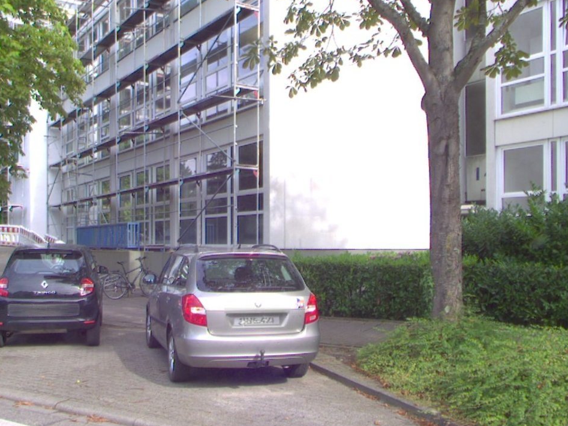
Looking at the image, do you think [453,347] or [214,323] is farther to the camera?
[453,347]

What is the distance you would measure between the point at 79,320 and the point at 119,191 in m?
13.7

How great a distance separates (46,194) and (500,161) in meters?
21.7

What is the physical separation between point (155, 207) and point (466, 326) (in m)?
16.0

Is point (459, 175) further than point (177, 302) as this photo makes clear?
Yes

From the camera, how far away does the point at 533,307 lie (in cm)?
1045

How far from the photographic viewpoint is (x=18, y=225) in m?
27.8

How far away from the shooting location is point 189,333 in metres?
5.86

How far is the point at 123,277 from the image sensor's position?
15.6m

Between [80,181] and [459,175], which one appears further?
[80,181]

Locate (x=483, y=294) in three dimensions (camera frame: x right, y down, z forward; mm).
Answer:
(3500, 1408, 10890)

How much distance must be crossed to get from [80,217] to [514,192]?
17.2 meters

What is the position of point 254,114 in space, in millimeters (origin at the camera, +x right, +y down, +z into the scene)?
(-857, -2558, 16137)

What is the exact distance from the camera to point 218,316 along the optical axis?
19.6ft

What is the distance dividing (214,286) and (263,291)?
214 cm

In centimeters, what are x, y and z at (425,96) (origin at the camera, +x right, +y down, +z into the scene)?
(165, -132, 728)

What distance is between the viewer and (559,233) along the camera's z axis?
11442 mm

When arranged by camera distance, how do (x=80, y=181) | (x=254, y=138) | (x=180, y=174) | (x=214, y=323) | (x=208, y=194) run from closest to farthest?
(x=214, y=323) → (x=254, y=138) → (x=208, y=194) → (x=180, y=174) → (x=80, y=181)

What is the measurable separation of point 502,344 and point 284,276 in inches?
97.8

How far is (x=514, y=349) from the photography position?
5.52 meters

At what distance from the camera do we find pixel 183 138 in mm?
19313

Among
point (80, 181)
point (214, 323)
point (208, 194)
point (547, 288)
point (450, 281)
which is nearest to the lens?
point (214, 323)

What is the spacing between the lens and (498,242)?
1173cm
